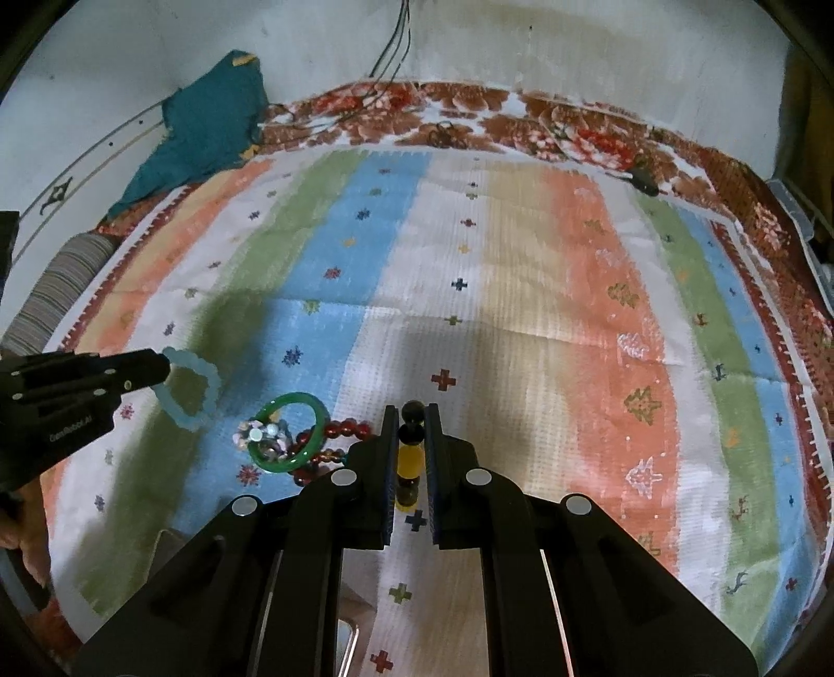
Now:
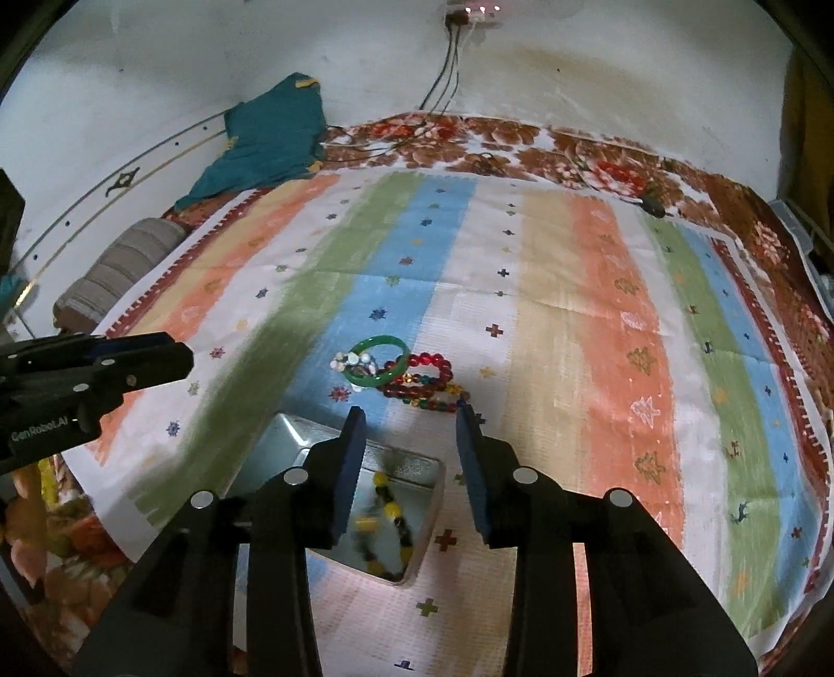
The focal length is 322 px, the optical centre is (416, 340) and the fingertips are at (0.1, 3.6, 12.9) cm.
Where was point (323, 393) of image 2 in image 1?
[230, 473]
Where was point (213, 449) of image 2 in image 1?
[133, 536]
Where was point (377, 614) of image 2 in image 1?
out of view
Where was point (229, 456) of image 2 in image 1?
[144, 545]
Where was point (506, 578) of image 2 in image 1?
out of view
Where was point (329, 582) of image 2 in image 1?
out of view
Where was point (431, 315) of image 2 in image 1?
[357, 360]
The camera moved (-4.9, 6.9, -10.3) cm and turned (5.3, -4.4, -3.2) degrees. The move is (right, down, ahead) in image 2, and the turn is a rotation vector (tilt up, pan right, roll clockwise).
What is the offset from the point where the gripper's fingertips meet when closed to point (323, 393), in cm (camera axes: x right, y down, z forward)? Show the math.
Same point in image 1: (230, 473)
Lens distortion: too large to triangulate
Depth by eye: about 32.2 cm
Right of the camera: about -9.6 cm
Down from the camera: about 5.5 cm
Offset = (right, down, depth) - fingertips = (-9.6, 5.5, 32.2) - (0.1, 3.6, 12.9) = (-9.7, 1.9, 19.3) cm
If I closed now, would that point be between the fingertips? no
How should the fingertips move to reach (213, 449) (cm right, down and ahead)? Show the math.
Same point in image 1: (133, 536)
Lens distortion: too large to triangulate
Depth by eye: about 27.2 cm
Right of the camera: about -21.1 cm
Down from the camera: about 11.4 cm
Offset = (right, down, depth) - fingertips = (-21.1, 11.4, 27.2) - (0.1, 3.6, 12.9) = (-21.2, 7.8, 14.3) cm
If I closed now, would that point be between the fingertips? no
